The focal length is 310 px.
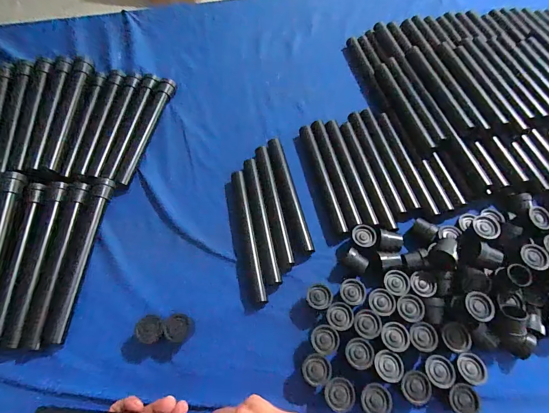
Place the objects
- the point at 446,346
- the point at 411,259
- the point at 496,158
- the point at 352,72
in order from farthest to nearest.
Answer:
the point at 352,72
the point at 496,158
the point at 411,259
the point at 446,346

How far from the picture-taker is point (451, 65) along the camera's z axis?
1.940 ft

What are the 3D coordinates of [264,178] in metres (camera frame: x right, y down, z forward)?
(-0.017, -0.048, 0.526)

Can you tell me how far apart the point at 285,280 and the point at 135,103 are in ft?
1.45

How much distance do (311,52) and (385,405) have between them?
0.67 meters

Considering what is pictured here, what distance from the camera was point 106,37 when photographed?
28.26 inches

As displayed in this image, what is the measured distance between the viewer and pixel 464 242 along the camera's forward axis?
17.10 inches

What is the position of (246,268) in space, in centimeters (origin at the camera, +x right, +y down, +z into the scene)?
(-4.1, 9.2, 46.0)

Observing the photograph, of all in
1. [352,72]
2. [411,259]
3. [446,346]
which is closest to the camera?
[446,346]

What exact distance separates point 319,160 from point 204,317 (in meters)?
0.31

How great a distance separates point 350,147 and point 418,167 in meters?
0.12

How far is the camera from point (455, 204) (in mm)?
495

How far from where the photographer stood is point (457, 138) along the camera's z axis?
0.53 metres

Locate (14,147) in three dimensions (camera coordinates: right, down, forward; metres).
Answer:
(-0.435, -0.099, 0.522)

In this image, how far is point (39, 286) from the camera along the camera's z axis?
436 mm

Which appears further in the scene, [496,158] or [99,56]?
[99,56]

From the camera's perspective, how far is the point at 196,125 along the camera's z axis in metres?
0.60

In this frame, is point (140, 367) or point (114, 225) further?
point (114, 225)

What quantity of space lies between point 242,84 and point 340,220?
1.171 feet

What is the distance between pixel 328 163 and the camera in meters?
0.54

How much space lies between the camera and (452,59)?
596mm

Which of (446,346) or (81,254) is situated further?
(81,254)

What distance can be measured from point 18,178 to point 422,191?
0.64 metres
